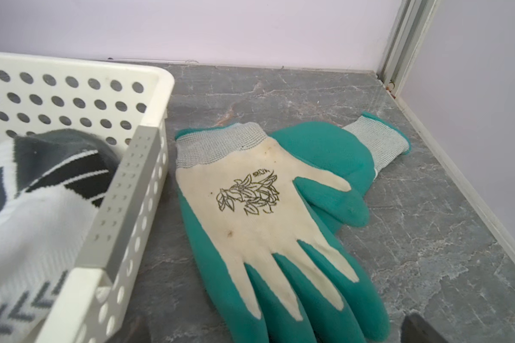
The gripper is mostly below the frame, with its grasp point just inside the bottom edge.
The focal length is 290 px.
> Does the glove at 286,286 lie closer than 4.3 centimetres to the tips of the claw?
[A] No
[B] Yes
A
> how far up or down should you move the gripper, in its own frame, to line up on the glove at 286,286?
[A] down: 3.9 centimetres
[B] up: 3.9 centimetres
A
